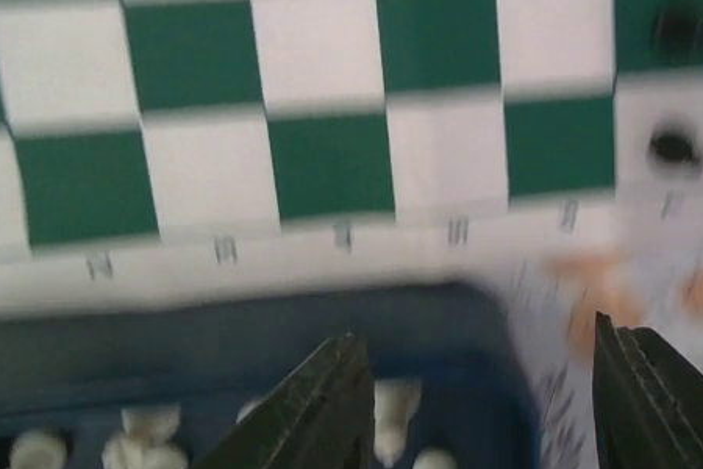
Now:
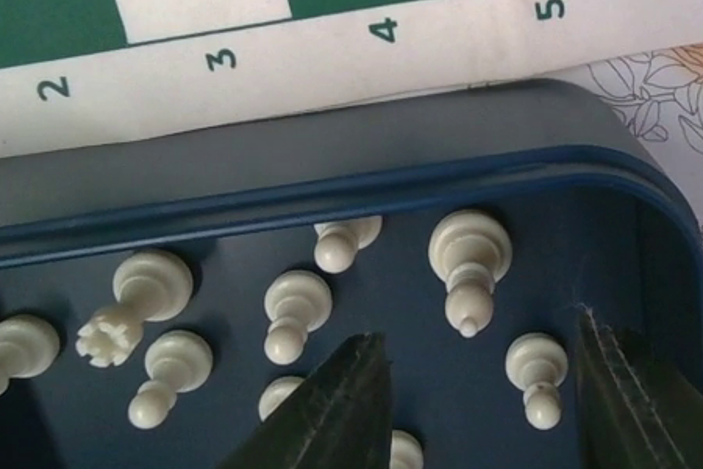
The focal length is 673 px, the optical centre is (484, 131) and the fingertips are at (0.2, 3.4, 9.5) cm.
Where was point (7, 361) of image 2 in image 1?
out of view
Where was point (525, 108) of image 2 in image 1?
[437, 310]
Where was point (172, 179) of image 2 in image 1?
[177, 350]
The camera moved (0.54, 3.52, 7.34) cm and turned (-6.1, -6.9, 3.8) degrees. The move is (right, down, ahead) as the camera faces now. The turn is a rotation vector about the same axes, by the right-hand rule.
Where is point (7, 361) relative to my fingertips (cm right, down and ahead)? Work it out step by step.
Same point in image 1: out of view, so can't triangulate
Depth by eye ≈ 15.6 cm
Right of the camera ≈ -11.2 cm
Down from the camera ≈ 5.4 cm
From the fingertips = (right, down, depth) - fingertips = (-11.2, 5.4, 15.6) - (0.2, 3.4, 9.5) = (-11.4, 2.0, 6.1) cm
Between the fingers? no
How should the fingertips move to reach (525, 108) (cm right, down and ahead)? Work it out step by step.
Same point in image 1: (437, 310)
Lens distortion: small
Corrected for the turn = (437, 310) rotated by (6.1, 6.9, -3.8) degrees = (528, 235)
Shift in y = 235 - 108 = 127 px
Pixels from centre = 235 - 131 = 104 px
Depth = (focal length * move down - pixels from centre * move ahead) / shift = (673 * 3.52 - 104 * 7.34) / 127 = (2368.96 - 763.36) / 127 = 1605.6 / 127 = 12.6 cm
Right of the camera = (x - centre x) * depth / focal length = (525 - 484) * 12.6 / 673 = 0.8 cm
Down from the camera = (y - centre y) * depth / focal length = (108 - 131) * 12.6 / 673 = -0.4 cm
From the fingertips = (right, down, depth) - fingertips = (0.8, -0.4, 12.6) - (0.2, 3.4, 9.5) = (0.6, -3.8, 3.1) cm
Between the fingers? no
